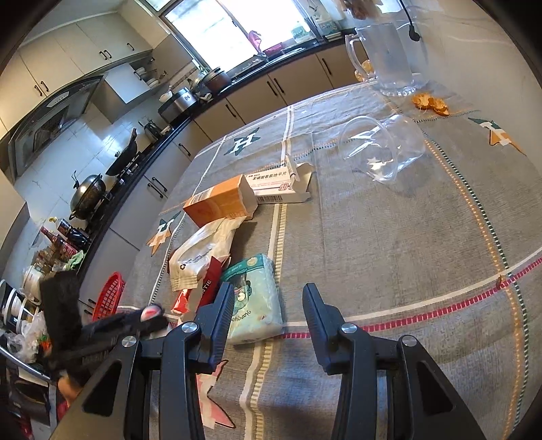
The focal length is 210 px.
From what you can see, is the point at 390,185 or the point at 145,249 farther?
the point at 145,249

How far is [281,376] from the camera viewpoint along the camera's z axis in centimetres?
12.8

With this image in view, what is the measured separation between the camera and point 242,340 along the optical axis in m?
0.152

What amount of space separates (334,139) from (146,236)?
1060 millimetres

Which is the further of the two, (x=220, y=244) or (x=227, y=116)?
(x=227, y=116)

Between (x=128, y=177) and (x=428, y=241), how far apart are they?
142.0cm

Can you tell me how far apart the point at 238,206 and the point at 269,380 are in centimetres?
19.5

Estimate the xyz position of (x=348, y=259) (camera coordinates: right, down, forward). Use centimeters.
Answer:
(6.8, 2.2, 16.4)

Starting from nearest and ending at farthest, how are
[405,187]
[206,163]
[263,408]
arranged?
[263,408] → [405,187] → [206,163]

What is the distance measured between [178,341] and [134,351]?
0.019m

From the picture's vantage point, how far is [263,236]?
0.234m

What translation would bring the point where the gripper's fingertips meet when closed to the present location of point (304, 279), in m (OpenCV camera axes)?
(0.031, 0.003, 0.046)

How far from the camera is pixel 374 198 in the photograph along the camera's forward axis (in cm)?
18.4

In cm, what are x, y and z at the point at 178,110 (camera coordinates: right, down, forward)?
(-73.1, -101.6, 138.1)

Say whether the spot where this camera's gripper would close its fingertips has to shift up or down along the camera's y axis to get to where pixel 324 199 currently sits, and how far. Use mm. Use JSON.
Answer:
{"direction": "up", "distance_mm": 74}

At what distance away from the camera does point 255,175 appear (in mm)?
296

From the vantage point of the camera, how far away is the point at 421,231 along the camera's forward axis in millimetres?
139

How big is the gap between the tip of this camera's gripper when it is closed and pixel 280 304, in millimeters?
50

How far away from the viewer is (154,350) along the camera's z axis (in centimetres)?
6.5

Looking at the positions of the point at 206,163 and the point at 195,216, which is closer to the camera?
the point at 195,216

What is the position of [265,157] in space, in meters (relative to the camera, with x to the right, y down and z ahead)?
(-0.003, -0.134, 0.346)

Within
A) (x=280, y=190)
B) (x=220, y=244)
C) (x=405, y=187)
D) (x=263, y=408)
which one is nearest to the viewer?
(x=263, y=408)

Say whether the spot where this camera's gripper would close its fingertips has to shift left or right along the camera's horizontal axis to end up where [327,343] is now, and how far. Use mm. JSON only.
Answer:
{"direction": "right", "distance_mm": 23}

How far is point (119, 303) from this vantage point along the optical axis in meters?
0.325

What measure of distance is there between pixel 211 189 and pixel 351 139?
18.5 cm

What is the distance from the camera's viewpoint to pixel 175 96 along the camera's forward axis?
4.276ft

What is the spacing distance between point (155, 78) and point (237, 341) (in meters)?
2.468
